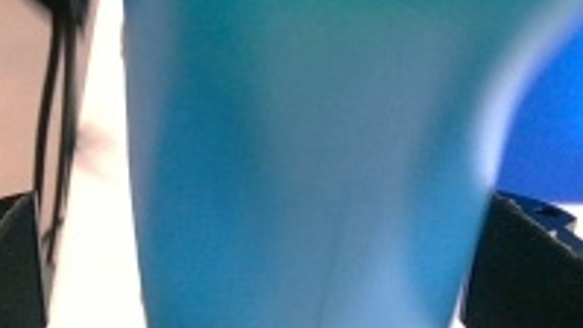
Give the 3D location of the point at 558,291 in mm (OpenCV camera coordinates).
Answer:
(31, 15, 81)

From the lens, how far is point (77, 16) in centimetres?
35.4

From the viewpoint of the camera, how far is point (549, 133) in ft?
0.967

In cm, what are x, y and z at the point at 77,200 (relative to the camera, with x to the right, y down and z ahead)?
(-10.8, 1.8, 30.9)

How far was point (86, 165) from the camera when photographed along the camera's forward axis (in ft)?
1.072

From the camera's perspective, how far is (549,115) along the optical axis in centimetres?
28.7

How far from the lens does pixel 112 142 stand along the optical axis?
1.123 feet

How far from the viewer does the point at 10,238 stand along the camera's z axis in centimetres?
8.1

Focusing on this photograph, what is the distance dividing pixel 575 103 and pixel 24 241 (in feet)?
0.826

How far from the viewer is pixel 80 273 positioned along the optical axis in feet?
0.913

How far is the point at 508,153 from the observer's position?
30.3cm

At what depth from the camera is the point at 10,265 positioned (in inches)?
3.16

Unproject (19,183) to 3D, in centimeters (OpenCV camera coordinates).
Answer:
(-53.6, 3.6, 118.8)
